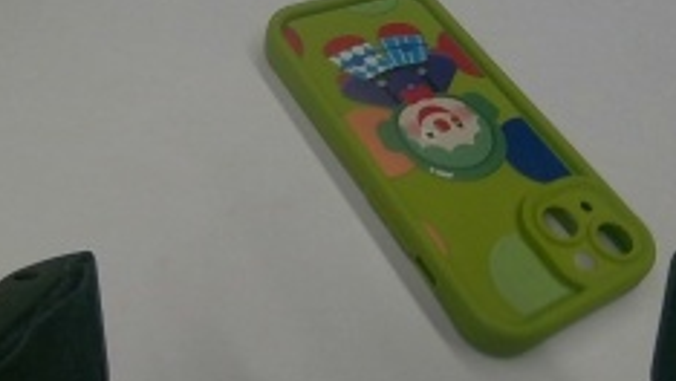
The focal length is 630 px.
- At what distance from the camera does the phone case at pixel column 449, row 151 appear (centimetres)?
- 21.4 centimetres
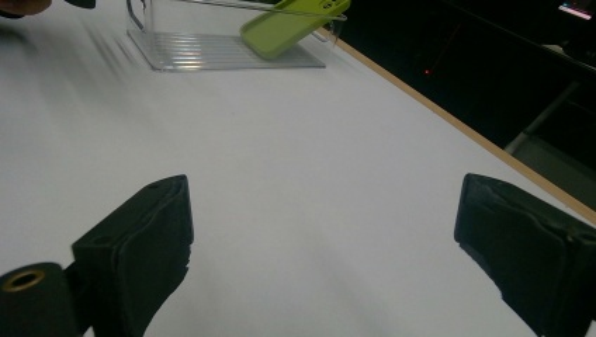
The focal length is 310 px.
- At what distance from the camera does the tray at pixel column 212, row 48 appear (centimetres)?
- 34.3 centimetres
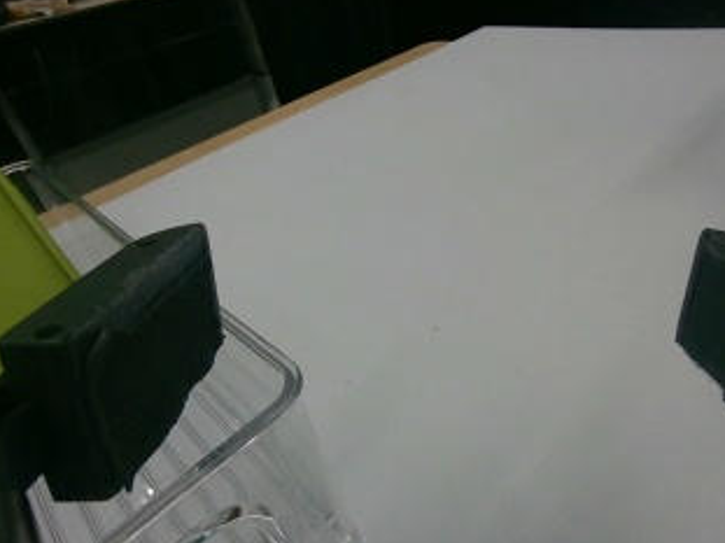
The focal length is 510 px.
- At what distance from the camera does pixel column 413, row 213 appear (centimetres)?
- 30.4 centimetres
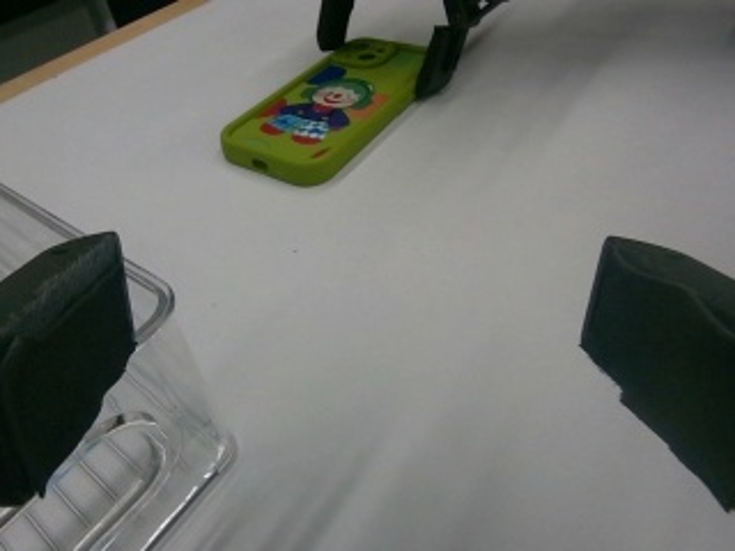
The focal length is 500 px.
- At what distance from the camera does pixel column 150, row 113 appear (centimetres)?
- 33.3 centimetres
